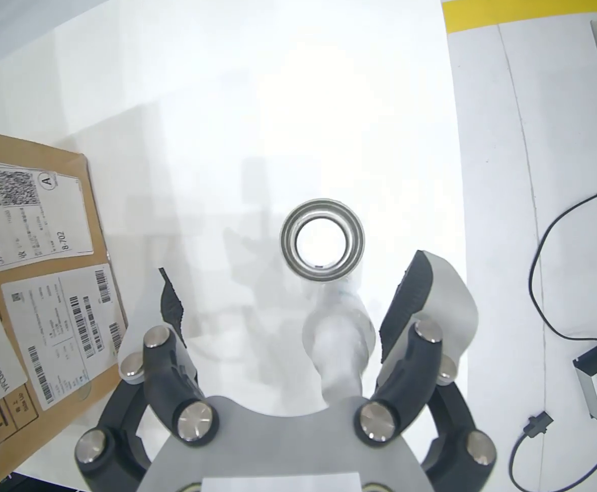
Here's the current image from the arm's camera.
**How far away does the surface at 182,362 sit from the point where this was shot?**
~7.7 cm.

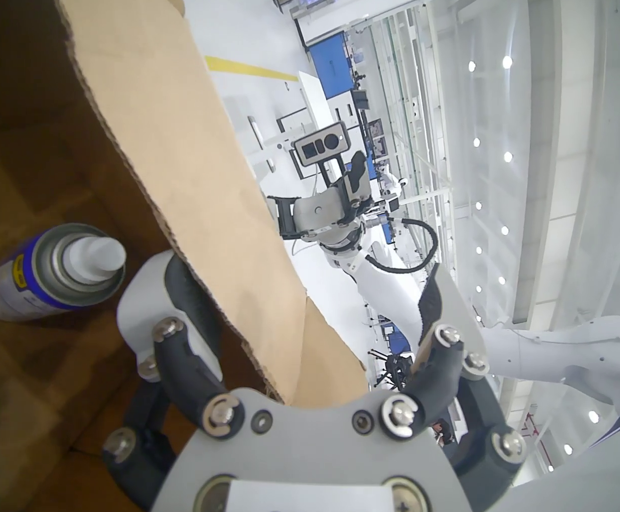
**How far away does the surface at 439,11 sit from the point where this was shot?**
~451.7 cm.

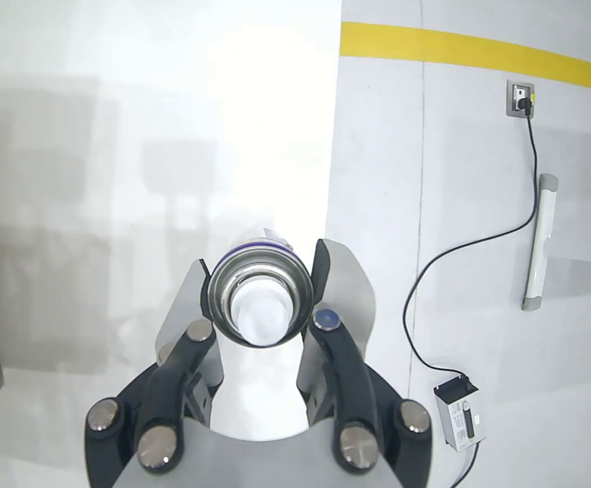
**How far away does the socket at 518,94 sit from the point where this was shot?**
~91.6 cm.

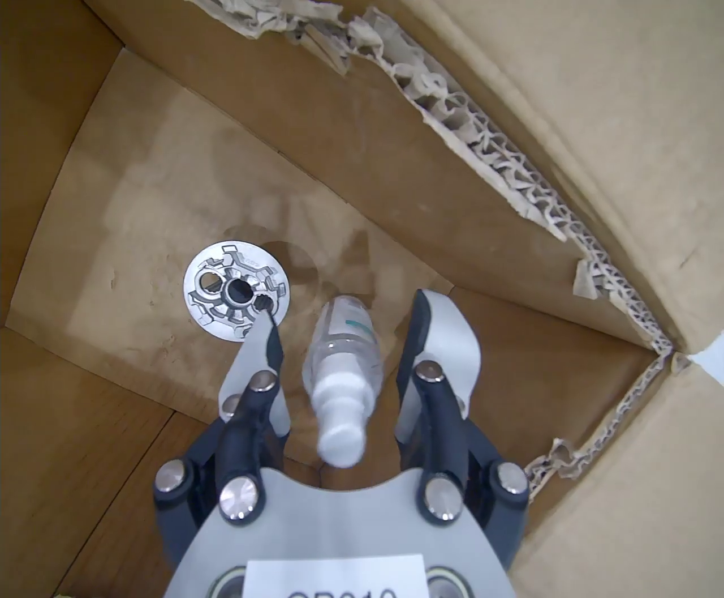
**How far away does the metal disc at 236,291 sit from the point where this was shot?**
~20.0 cm.

